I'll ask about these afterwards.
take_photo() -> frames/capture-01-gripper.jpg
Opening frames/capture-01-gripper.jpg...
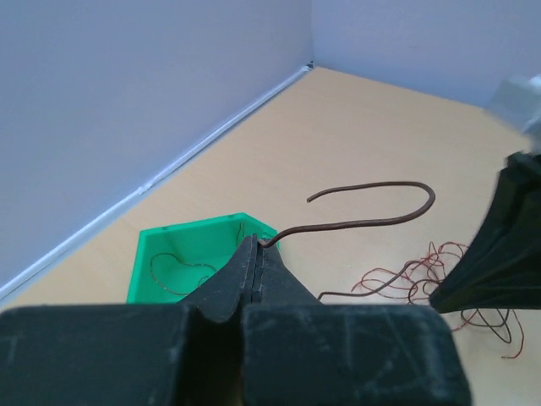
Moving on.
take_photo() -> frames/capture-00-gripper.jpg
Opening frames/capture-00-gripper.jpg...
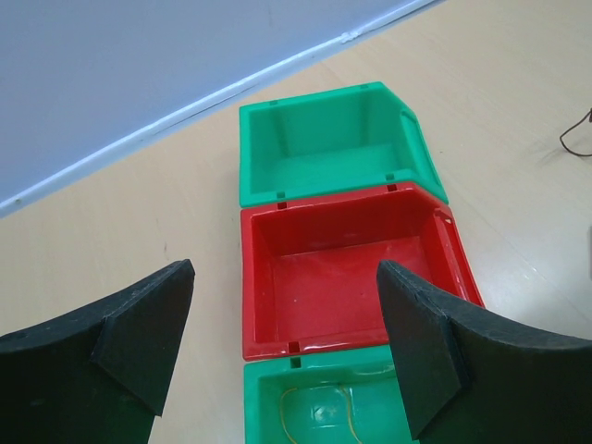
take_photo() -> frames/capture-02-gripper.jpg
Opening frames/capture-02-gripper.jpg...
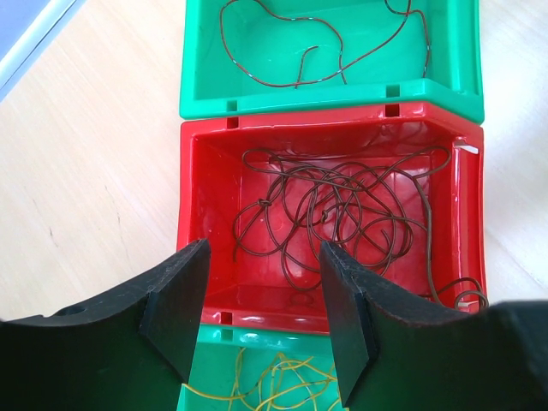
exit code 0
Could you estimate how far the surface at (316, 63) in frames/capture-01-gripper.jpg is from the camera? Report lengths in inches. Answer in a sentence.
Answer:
The distance between the lens and the surface at (316, 63) in frames/capture-01-gripper.jpg is 34.4 in.
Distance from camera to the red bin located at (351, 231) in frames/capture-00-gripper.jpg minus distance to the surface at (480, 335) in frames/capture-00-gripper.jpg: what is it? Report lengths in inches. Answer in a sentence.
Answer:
The red bin located at (351, 231) in frames/capture-00-gripper.jpg sits deeper in the scene than the surface at (480, 335) in frames/capture-00-gripper.jpg, by 10.0 in.
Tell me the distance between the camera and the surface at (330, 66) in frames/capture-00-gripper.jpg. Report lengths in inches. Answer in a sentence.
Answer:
The camera depth at the surface at (330, 66) in frames/capture-00-gripper.jpg is 19.3 in.
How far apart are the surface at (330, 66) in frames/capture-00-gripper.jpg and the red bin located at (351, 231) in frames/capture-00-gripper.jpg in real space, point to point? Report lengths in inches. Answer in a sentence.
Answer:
The segment joining the surface at (330, 66) in frames/capture-00-gripper.jpg and the red bin located at (351, 231) in frames/capture-00-gripper.jpg has a length of 10.9 in.
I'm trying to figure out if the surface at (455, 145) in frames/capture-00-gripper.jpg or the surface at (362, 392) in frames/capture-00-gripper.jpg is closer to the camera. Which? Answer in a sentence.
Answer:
Comparing the surface at (455, 145) in frames/capture-00-gripper.jpg and the surface at (362, 392) in frames/capture-00-gripper.jpg, the smaller distance from the camera belongs to the surface at (362, 392) in frames/capture-00-gripper.jpg.
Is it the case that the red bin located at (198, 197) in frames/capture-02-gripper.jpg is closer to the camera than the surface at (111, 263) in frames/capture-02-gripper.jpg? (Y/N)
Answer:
Y
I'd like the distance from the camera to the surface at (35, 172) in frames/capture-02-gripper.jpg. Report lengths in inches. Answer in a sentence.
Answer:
Relative to the camera, the surface at (35, 172) in frames/capture-02-gripper.jpg sits at a depth of 13.2 in.
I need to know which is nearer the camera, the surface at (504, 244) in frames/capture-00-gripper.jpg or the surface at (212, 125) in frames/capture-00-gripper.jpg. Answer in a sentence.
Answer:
Of the surface at (212, 125) in frames/capture-00-gripper.jpg and the surface at (504, 244) in frames/capture-00-gripper.jpg, the one nearer the lens is the surface at (504, 244) in frames/capture-00-gripper.jpg.
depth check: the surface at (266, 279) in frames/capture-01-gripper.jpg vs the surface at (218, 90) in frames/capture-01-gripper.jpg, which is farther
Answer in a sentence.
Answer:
Comparing the surface at (218, 90) in frames/capture-01-gripper.jpg and the surface at (266, 279) in frames/capture-01-gripper.jpg, the more distant object is the surface at (218, 90) in frames/capture-01-gripper.jpg.
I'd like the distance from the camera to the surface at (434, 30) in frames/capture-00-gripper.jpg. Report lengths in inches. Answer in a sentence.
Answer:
The estimated depth of the surface at (434, 30) in frames/capture-00-gripper.jpg from the camera is 19.6 in.
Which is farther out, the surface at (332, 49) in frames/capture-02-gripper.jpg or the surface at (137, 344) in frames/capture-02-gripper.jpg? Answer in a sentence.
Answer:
Between the surface at (332, 49) in frames/capture-02-gripper.jpg and the surface at (137, 344) in frames/capture-02-gripper.jpg, the one lying at greater depth is the surface at (332, 49) in frames/capture-02-gripper.jpg.
